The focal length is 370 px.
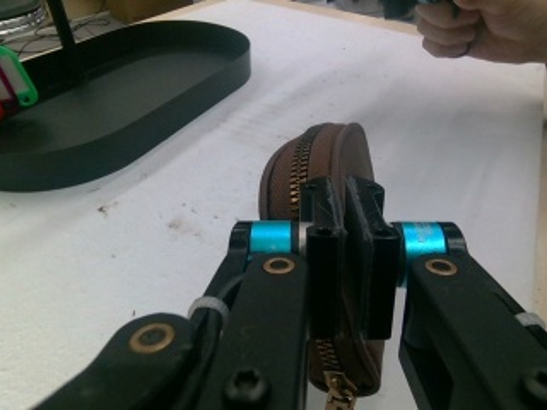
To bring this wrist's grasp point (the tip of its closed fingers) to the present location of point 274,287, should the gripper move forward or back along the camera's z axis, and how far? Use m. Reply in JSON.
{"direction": "back", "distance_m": 0.044}

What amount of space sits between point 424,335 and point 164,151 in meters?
0.267

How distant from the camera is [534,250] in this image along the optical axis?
0.735 ft

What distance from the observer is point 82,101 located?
0.360 meters

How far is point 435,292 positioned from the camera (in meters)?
0.065

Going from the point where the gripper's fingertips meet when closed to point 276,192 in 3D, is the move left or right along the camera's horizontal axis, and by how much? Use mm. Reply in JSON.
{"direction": "left", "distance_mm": 19}

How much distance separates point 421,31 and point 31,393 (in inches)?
14.18

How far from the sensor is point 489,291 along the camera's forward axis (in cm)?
6.4

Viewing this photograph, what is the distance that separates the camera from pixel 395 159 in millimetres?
296

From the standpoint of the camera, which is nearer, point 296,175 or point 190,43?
point 296,175

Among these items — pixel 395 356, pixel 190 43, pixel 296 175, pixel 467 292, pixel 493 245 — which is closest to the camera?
pixel 467 292

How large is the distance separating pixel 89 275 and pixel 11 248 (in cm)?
5.5

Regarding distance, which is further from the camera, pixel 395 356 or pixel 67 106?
pixel 67 106

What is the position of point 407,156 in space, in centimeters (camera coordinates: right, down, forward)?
(11.2, -4.1, 30.0)

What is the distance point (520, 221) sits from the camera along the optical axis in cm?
24.4

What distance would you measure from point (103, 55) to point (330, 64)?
0.828ft

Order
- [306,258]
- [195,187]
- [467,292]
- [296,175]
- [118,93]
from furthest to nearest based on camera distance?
1. [118,93]
2. [195,187]
3. [296,175]
4. [306,258]
5. [467,292]

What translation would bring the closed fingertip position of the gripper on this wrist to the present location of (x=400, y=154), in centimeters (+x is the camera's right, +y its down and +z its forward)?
(8.7, -5.0, 19.0)

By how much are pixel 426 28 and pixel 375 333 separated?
30.6 cm

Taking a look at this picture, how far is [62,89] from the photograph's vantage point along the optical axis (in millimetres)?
375

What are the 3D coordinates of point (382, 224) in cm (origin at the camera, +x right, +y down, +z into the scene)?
(2.5, 0.5, 8.3)

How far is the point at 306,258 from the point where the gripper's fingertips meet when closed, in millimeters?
31

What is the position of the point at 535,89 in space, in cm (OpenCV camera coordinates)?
(30.5, -13.4, 40.3)

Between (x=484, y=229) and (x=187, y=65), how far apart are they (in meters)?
0.349

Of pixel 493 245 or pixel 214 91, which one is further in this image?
pixel 214 91

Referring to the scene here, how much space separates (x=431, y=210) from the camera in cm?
25.2

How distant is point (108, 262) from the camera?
0.221 meters
